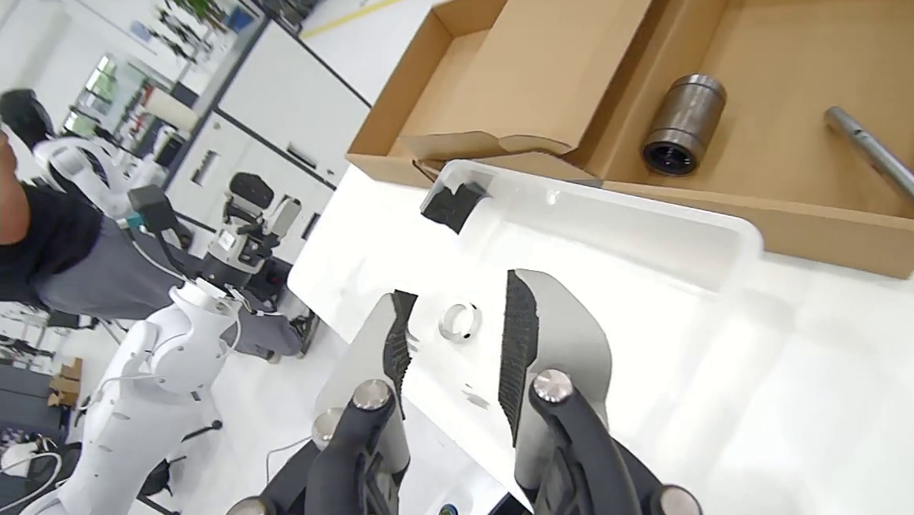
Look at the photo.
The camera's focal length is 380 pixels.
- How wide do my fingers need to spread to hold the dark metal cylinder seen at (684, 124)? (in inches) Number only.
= 2.0
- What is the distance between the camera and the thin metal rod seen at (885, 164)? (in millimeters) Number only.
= 224
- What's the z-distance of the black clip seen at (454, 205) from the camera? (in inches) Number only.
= 16.1
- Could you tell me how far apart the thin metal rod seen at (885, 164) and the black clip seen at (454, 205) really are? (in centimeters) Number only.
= 35.4
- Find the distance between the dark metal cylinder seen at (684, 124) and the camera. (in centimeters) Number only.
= 31.4
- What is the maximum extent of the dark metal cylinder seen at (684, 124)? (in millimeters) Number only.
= 89
